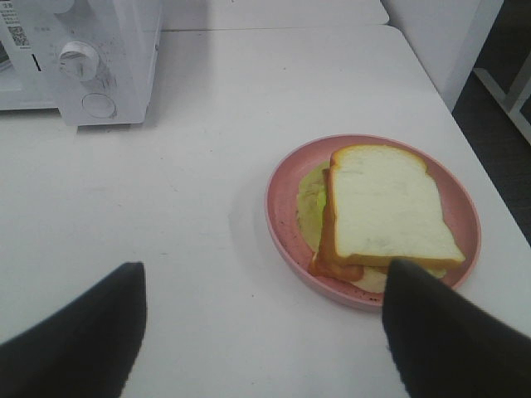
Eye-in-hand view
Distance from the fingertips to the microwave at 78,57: 15.1 in.
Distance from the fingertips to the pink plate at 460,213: 14.3 in.
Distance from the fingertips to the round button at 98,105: 16.8 in.
